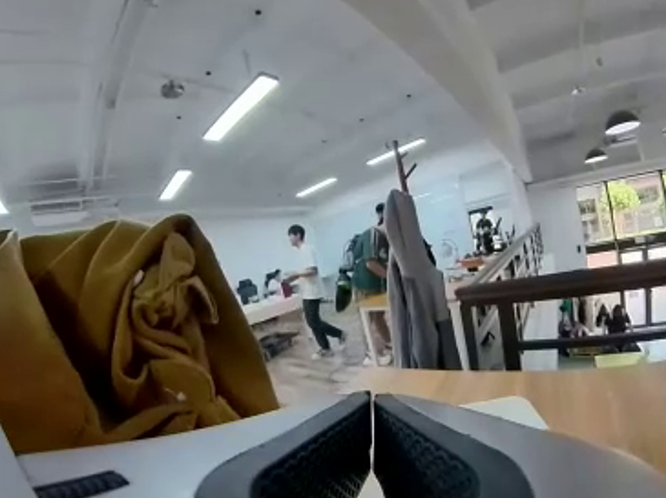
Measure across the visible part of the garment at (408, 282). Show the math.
Real size: about 26.0 cm
Endpoints: (388, 287), (441, 276)
Size in pixels = sqrt((441 - 388)^2 + (287 - 276)^2) = 54 px
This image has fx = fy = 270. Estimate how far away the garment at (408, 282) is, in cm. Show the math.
Distance = focal length * real size / size in pixels = 270 * 26.0 / 54 = 130.0 cm
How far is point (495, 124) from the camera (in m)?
2.52
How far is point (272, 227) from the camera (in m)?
6.49
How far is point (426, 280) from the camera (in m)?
1.21
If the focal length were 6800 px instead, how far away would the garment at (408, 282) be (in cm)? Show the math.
Distance = focal length * real size / size in pixels = 6800 * 26.0 / 54 = 3274.1 cm
